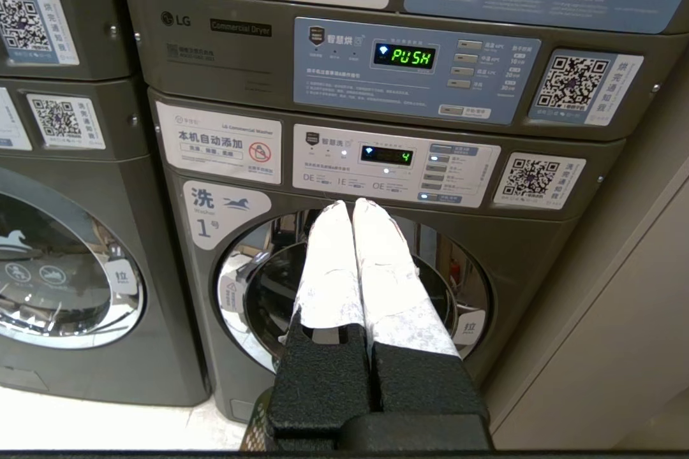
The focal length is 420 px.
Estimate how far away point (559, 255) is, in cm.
75.1
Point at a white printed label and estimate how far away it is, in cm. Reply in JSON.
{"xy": [220, 144], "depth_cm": 61.2}
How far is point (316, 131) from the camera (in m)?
0.569
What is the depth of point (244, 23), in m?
0.493
